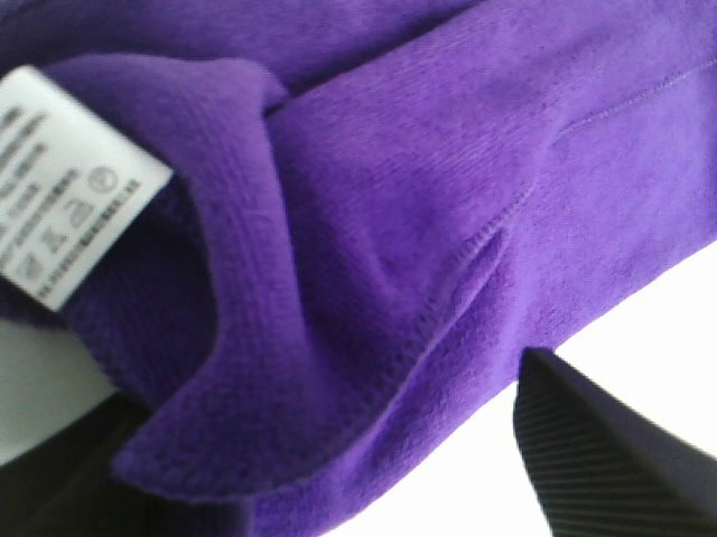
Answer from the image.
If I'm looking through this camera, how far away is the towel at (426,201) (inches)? 4.9 inches.
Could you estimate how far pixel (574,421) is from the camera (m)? 0.093 meters.
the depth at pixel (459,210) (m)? 0.129 meters.
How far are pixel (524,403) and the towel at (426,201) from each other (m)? 0.047 meters.
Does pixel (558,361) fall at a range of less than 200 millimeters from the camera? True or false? True.
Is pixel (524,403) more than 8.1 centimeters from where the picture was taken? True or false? True.
